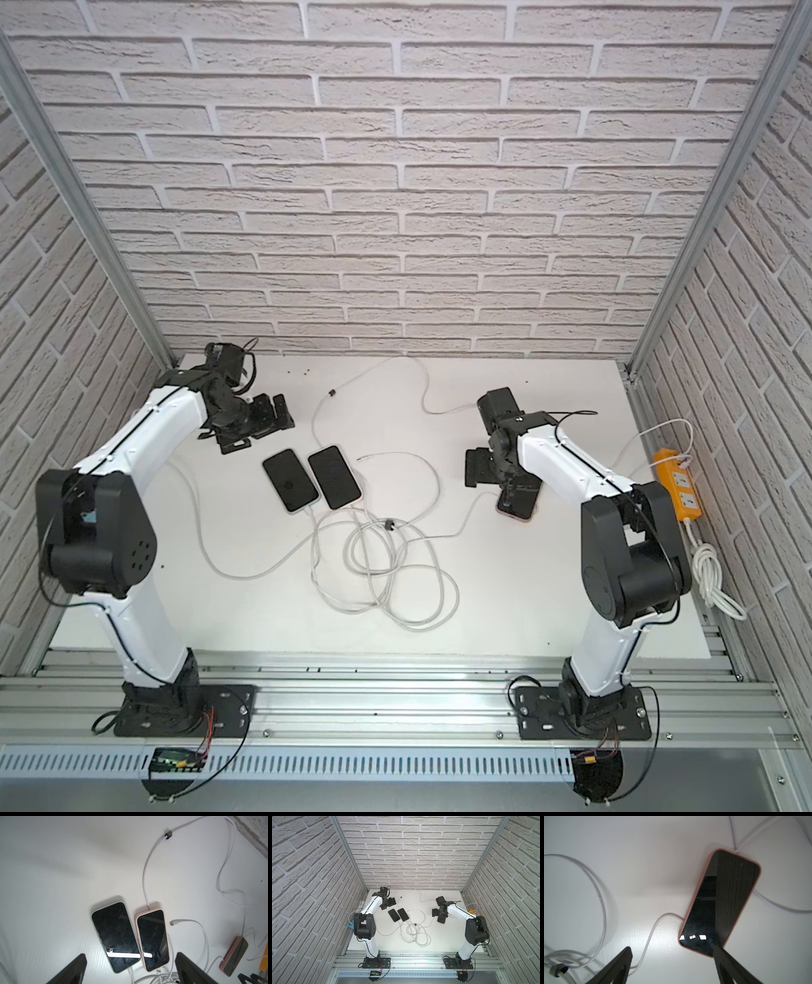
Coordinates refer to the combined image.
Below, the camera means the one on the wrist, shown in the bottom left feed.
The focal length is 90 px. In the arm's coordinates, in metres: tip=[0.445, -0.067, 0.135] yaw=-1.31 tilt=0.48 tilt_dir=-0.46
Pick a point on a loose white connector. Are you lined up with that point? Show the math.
Loose white connector: pixel (172, 924)
Going straight down, the gripper lands at: (114, 921)
Offset right in the image ≈ 0.159 m
Offset up in the image ≈ -0.023 m
Image right, in the arm's axes = (cos(yaw), sin(yaw)) = (cos(-1.31), sin(-1.31)) = (0.258, -0.966)
Image up, in the arm's axes = (-sin(yaw), cos(yaw)) = (0.966, 0.258)
Move = offset right * image right + offset up * image up = 0.159 * (0.258, -0.966) + (-0.023) * (0.966, 0.258) = (0.019, -0.160) m
New position = tip + move = (0.445, -0.067) + (0.019, -0.160) = (0.464, -0.227) m
Distance to move = sqrt(0.019^2 + (-0.160)^2) = 0.161 m
Lined up (within 0.02 m)? 0.161 >= 0.02, so no
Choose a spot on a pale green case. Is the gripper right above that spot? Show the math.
Pale green case: pixel (116, 936)
Going straight down, the gripper lands at: (114, 921)
Offset right in the image ≈ 0.004 m
Offset up in the image ≈ -0.032 m
Image right, in the arm's axes = (cos(yaw), sin(yaw)) = (cos(-1.31), sin(-1.31)) = (0.258, -0.966)
Image up, in the arm's axes = (-sin(yaw), cos(yaw)) = (0.966, 0.258)
Move = offset right * image right + offset up * image up = 0.004 * (0.258, -0.966) + (-0.032) * (0.966, 0.258) = (-0.030, -0.012) m
New position = tip + move = (0.445, -0.067) + (-0.030, -0.012) = (0.415, -0.079) m
Distance to move = sqrt((-0.030)^2 + (-0.012)^2) = 0.032 m
Lined up (within 0.02 m)? 0.032 >= 0.02, so no
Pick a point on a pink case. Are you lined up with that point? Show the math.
Pink case: pixel (152, 939)
Going straight down, the gripper lands at: (114, 921)
Offset right in the image ≈ 0.094 m
Offset up in the image ≈ -0.051 m
Image right, in the arm's axes = (cos(yaw), sin(yaw)) = (cos(-1.31), sin(-1.31)) = (0.258, -0.966)
Image up, in the arm's axes = (-sin(yaw), cos(yaw)) = (0.966, 0.258)
Move = offset right * image right + offset up * image up = 0.094 * (0.258, -0.966) + (-0.051) * (0.966, 0.258) = (-0.025, -0.104) m
New position = tip + move = (0.445, -0.067) + (-0.025, -0.104) = (0.420, -0.171) m
Distance to move = sqrt((-0.025)^2 + (-0.104)^2) = 0.107 m
Lined up (within 0.02 m)? 0.107 >= 0.02, so no
